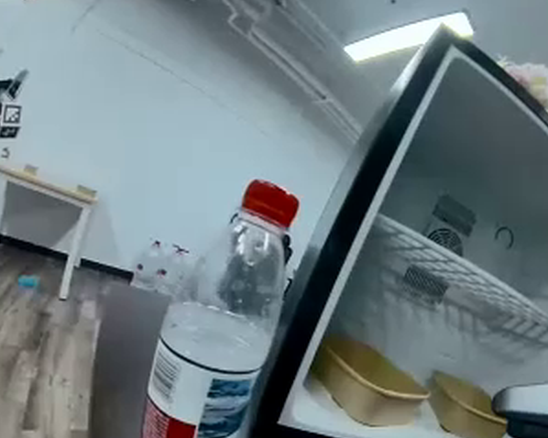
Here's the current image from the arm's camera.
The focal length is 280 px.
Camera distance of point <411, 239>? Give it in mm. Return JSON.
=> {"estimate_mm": 273}
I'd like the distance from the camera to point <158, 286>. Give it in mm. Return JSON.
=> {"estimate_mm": 3060}
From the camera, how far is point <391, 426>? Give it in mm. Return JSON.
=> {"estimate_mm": 234}
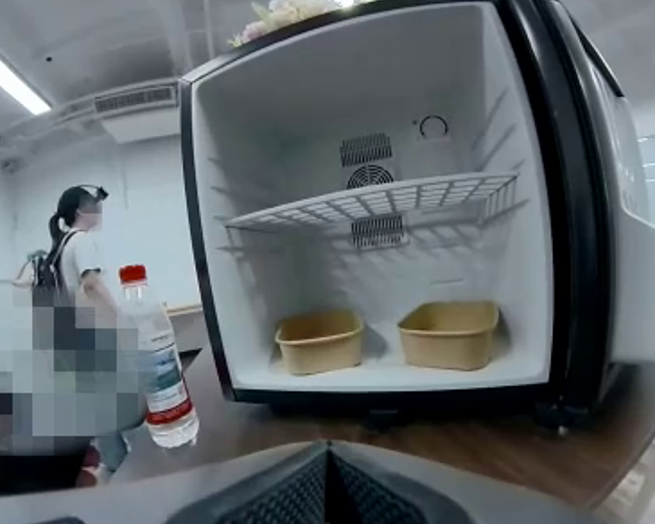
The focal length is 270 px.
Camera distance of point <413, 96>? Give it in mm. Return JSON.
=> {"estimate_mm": 407}
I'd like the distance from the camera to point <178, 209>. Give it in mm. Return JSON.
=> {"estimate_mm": 3282}
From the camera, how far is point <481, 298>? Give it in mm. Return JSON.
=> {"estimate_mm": 424}
